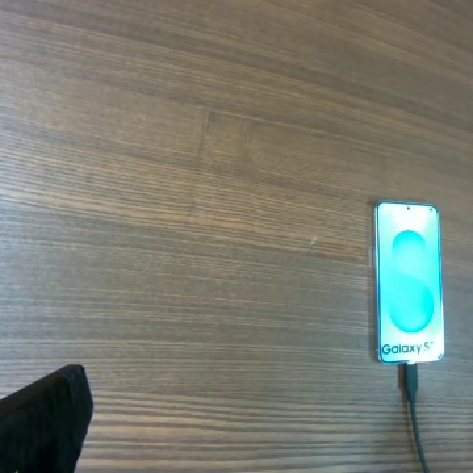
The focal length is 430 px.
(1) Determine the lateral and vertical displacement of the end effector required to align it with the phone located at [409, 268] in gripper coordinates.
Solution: It's 101 millimeters to the right and 127 millimeters down.
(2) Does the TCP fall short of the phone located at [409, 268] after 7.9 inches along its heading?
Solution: Yes
